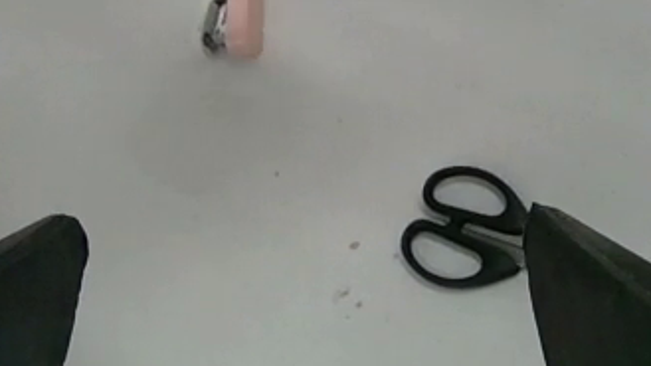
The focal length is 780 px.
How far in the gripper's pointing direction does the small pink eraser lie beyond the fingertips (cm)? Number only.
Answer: 30.1
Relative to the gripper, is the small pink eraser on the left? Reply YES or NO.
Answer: YES
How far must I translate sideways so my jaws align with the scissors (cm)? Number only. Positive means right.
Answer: +8.6
